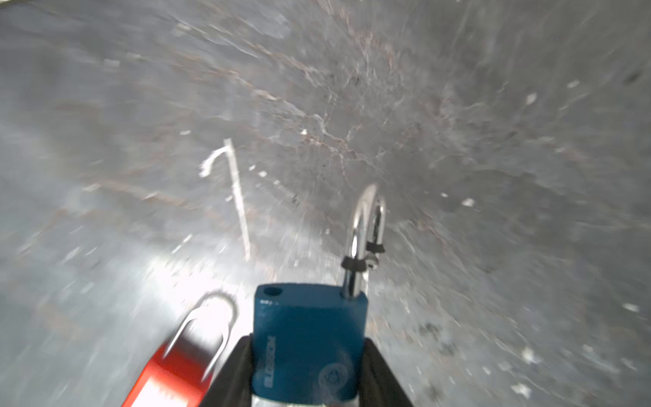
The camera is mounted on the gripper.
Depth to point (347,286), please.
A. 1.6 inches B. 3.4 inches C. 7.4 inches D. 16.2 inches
B
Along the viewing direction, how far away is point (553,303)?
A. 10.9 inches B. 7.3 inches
B
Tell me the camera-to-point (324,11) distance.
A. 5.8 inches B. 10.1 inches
A
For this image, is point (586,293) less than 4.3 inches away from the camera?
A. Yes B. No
B
